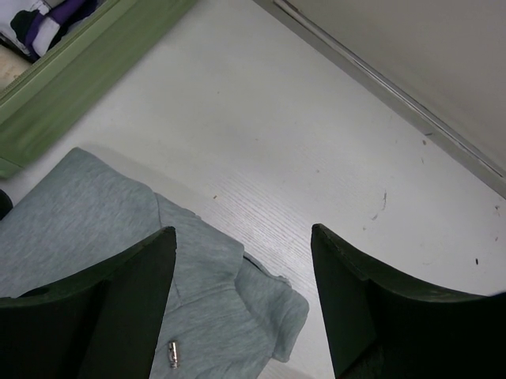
[request] Tell me whether the soft grey sweater at pixel 95,237 sits left of the fingers.
[reply] Yes
[request] Is the soft grey sweater at pixel 95,237 beyond where the jaws end up after a 3 cm advance along their pointing direction?
[reply] Yes
